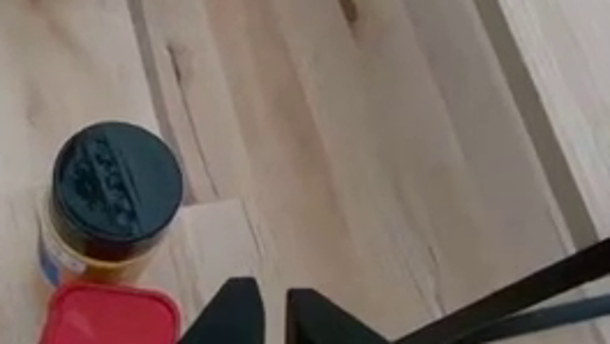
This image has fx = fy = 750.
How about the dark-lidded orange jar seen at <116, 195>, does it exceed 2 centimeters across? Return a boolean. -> True
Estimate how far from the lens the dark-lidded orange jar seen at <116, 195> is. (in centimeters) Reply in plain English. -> The dark-lidded orange jar seen at <116, 195> sits about 25.2 centimeters away.
